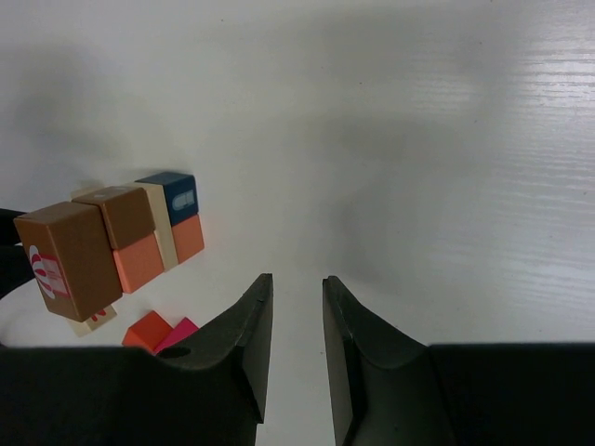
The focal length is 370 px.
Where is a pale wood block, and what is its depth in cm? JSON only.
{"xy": [164, 236], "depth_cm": 24.3}
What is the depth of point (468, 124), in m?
0.178
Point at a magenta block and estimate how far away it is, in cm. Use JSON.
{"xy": [187, 325], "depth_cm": 32.4}
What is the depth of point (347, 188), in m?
0.217
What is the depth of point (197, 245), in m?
0.277
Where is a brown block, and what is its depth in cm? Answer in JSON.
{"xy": [62, 236], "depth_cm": 18.4}
